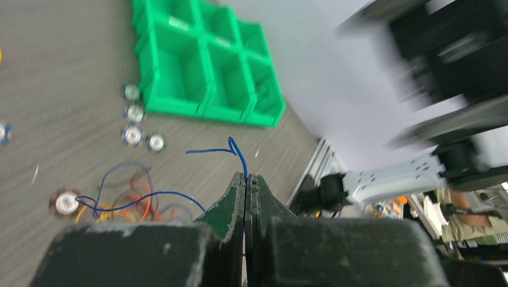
**I'm curious how wide the poker chip @ (133, 139) is. [cm] Answer in JSON.**
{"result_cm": 3.5}

